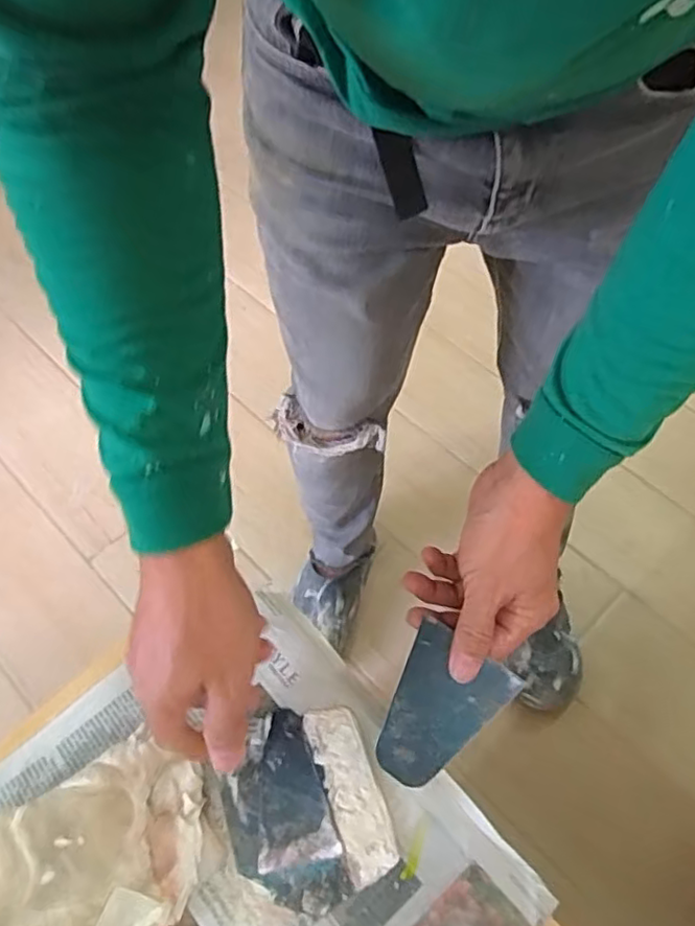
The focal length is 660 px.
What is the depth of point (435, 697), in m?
0.43
